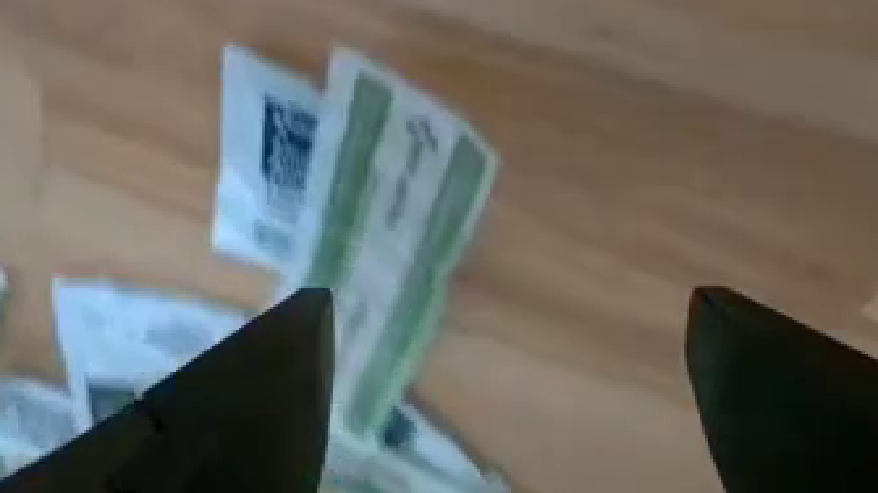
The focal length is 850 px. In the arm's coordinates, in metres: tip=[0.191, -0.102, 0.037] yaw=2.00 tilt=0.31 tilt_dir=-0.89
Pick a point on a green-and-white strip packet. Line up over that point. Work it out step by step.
Green-and-white strip packet: pixel (402, 177)
Going straight down, the gripper lands at: (593, 153)
Gap right in the picture ~ -0.037 m
Gap up in the picture ~ -0.008 m
Picture right, in the arm's axes = (cos(yaw), sin(yaw)) = (cos(2.00), sin(2.00)) = (-0.416, 0.909)
Picture up, in the arm's axes = (-sin(yaw), cos(yaw)) = (-0.909, -0.416)
Move = gap right * picture right + gap up * picture up = -0.037 * (-0.416, 0.909) + (-0.008) * (-0.909, -0.416) = (0.023, -0.030) m
Target = tip + move = (0.191, -0.102) + (0.023, -0.030) = (0.214, -0.132) m
Length of the move = sqrt(0.023**2 + (-0.030)**2) = 0.038 m
Lined up to begin with (within 0.02 m)? 0.038 >= 0.02, so no
